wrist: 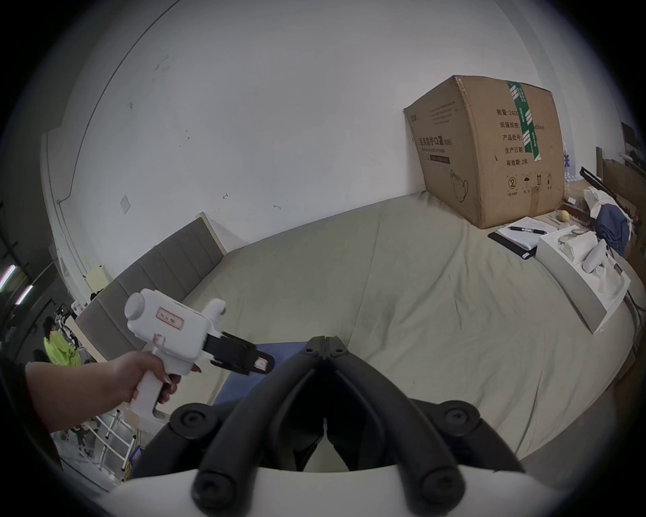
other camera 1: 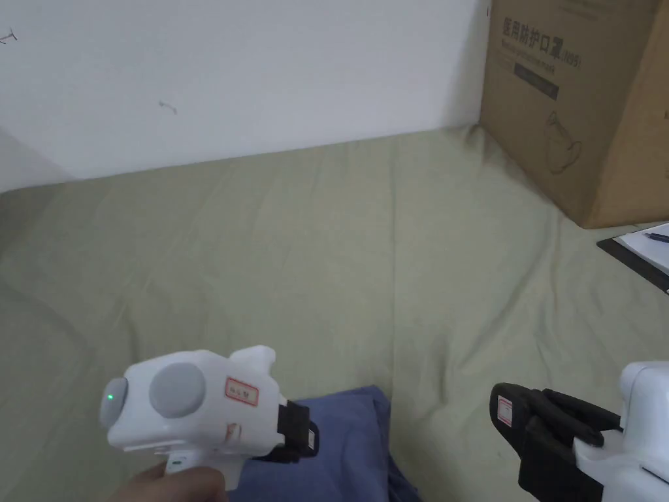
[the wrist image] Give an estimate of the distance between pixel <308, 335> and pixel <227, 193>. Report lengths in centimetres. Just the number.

116.5

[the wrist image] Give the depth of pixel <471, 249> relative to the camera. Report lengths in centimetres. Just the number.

43.5

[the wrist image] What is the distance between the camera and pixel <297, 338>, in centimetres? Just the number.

41.1

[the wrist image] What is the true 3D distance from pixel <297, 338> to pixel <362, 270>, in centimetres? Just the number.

26.8

